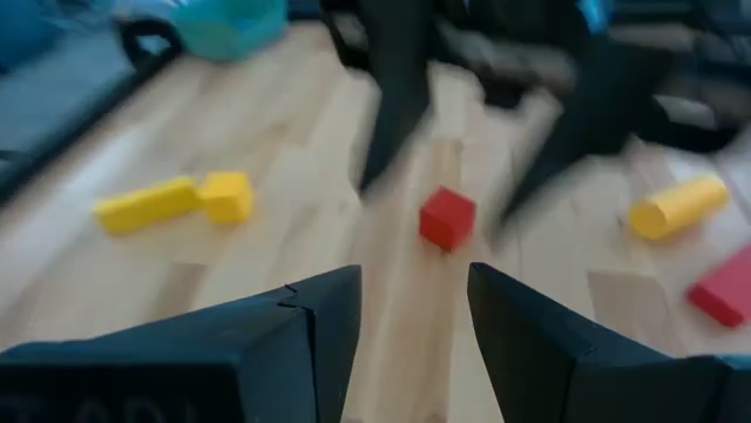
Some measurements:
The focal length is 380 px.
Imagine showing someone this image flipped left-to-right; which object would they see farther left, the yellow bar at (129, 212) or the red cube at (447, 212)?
the red cube

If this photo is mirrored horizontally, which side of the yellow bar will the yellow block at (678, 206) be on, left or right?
left

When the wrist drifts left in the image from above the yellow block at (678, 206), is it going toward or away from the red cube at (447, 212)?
toward

